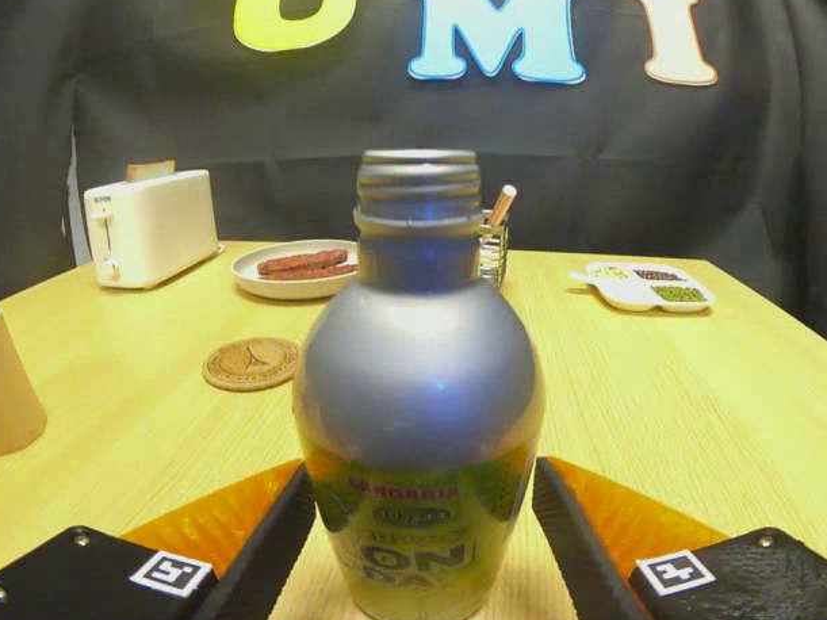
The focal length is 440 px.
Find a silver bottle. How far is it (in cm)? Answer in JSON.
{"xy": [417, 383], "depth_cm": 8.5}
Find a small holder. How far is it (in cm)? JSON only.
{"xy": [494, 242], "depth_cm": 48.5}
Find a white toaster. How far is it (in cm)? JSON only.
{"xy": [149, 225], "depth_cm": 52.5}
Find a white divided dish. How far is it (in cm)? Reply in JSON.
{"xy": [643, 286], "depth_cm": 49.3}
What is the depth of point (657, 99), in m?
0.646
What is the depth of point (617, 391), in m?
0.308
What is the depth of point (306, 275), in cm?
53.8
